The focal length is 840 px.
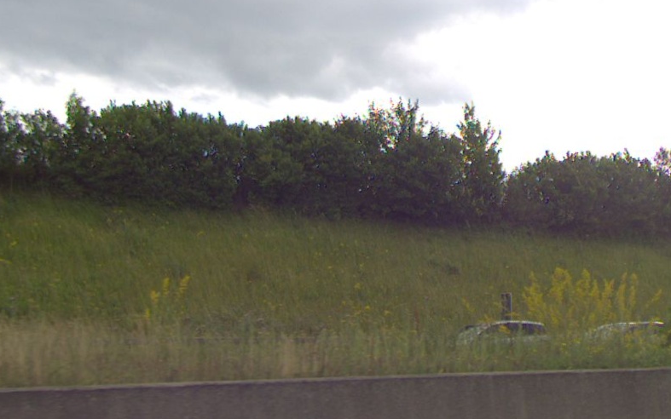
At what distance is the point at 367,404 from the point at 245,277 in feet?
105

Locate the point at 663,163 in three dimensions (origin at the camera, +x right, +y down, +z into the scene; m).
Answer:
(25.04, -3.31, 63.80)

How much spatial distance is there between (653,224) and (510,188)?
1321 centimetres

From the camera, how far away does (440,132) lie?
49843mm

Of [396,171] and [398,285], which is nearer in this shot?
[398,285]

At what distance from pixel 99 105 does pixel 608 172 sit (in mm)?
33490

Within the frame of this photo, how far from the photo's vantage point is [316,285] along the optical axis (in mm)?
38545

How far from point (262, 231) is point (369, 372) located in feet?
117

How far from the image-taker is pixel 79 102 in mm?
41561

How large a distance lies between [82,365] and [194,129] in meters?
37.7

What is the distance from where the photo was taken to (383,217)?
4876 cm

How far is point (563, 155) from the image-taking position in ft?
189

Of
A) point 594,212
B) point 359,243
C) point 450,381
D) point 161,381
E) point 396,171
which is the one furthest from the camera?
point 594,212

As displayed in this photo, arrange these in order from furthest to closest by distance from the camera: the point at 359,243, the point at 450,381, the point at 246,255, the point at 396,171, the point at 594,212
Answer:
the point at 594,212 > the point at 396,171 > the point at 359,243 > the point at 246,255 > the point at 450,381

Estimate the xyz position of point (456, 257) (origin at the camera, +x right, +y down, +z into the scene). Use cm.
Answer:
(660, 254, 4543)

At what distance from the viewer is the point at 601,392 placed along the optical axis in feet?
23.3

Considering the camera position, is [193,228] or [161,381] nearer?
[161,381]

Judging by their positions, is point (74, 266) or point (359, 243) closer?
point (74, 266)

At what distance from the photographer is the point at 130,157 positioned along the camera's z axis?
40626 mm

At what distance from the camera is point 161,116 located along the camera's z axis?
4338 centimetres

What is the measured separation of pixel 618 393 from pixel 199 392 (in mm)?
3879

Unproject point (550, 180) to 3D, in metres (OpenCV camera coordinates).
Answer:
(14.33, -1.81, 55.75)

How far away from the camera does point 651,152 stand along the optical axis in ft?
208
